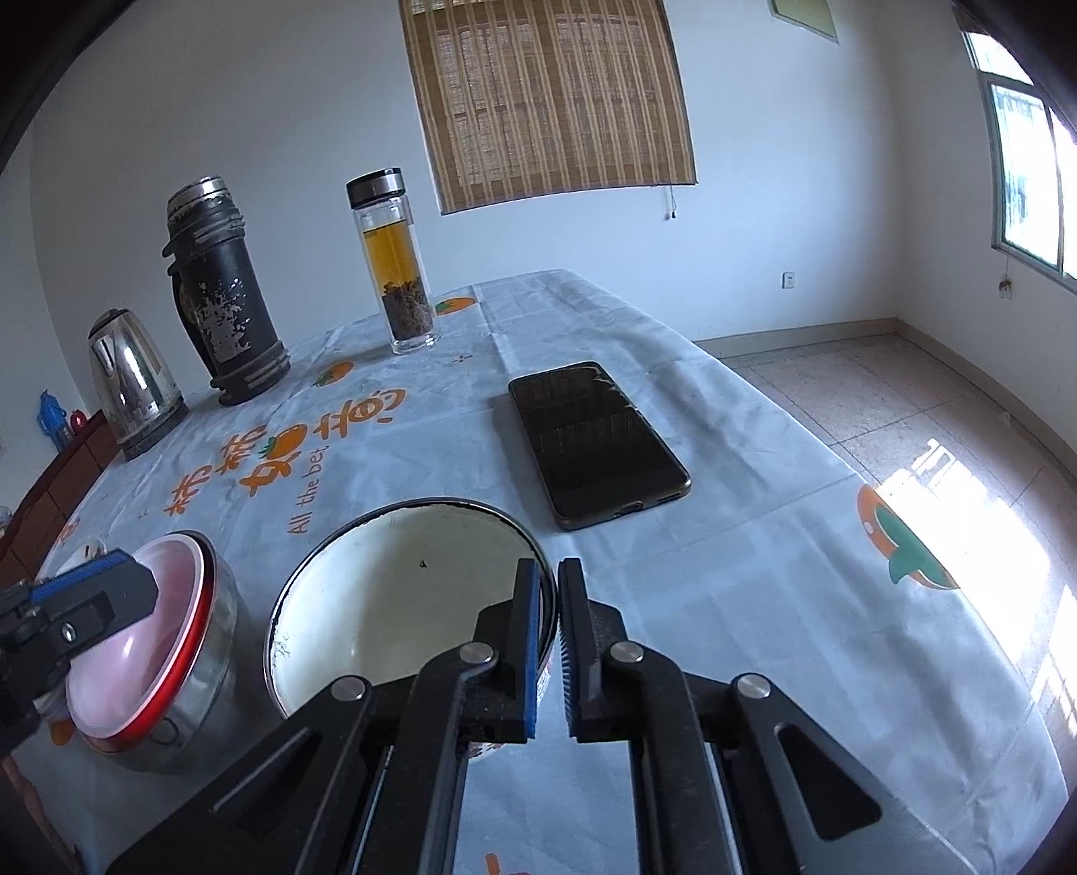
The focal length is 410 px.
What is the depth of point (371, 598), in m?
0.158
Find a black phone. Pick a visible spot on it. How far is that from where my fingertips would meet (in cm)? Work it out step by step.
Where the fingertips would meet: at (545, 577), depth ≈ 12.9 cm
Black phone: at (604, 463), depth ≈ 22.9 cm
Ahead = object depth − fingertip depth = 22.9 − 12.9 = 10.0 cm
Right of the fingertips ≈ 3.3 cm
Down from the fingertips ≈ -3.6 cm
Total distance = √(ahead² + right² + down²) = √(10.0² + 3.3² + (-3.6)²) = 11.1 cm
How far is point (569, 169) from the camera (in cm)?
143.8
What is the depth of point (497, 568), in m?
0.150
